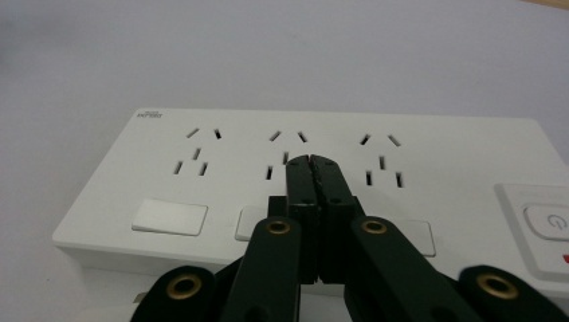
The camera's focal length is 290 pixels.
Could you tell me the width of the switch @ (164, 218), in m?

It's about 0.013 m across.

